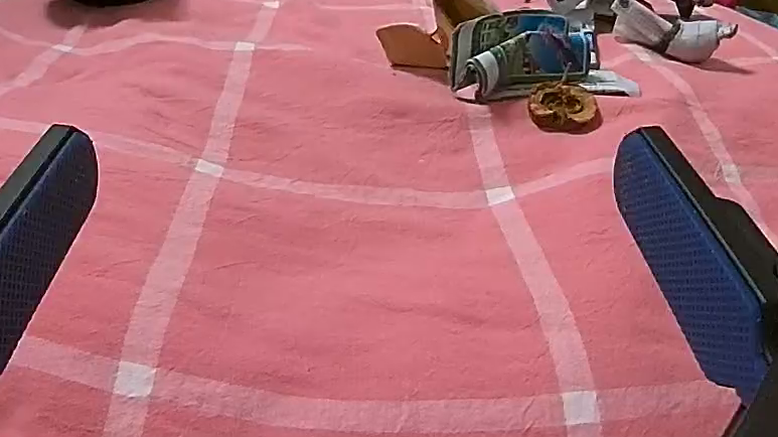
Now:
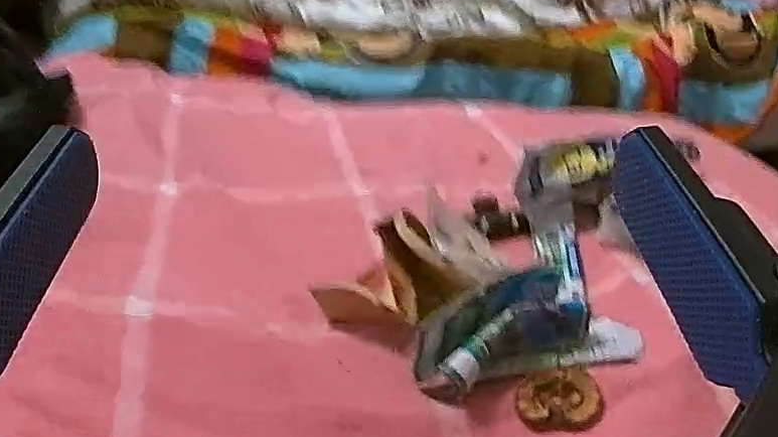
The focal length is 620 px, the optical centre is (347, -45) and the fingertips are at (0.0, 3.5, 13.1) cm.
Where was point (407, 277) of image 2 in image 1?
[447, 19]
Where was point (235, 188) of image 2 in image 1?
[324, 4]
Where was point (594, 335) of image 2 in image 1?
[597, 76]
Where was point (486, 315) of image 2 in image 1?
[507, 36]
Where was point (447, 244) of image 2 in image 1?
out of view
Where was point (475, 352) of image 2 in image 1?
[495, 54]
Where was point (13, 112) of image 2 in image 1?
out of view
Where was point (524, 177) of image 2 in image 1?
out of view
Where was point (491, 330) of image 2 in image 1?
[510, 43]
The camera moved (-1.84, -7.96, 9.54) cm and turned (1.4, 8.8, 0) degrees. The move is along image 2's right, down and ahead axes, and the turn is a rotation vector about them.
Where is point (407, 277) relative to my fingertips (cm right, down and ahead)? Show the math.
In image 1: (447, 19)
Lens distortion: too large to triangulate
Depth: about 20.4 cm
Right of the camera: about 2.2 cm
Down from the camera: about 11.8 cm
From the fingertips = (right, down, depth) - fingertips = (2.2, 11.8, 20.4) - (0.0, 3.5, 13.1) = (2.2, 8.3, 7.3) cm
If I closed now, would that point be between the fingertips? no
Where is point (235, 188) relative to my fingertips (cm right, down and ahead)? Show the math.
In image 1: (324, 4)
Lens distortion: too large to triangulate
Depth: about 29.9 cm
Right of the camera: about -5.8 cm
Down from the camera: about 12.0 cm
From the fingertips = (right, down, depth) - fingertips = (-5.8, 12.0, 29.9) - (0.0, 3.5, 13.1) = (-5.8, 8.5, 16.8) cm
If I closed now, would that point be between the fingertips? no
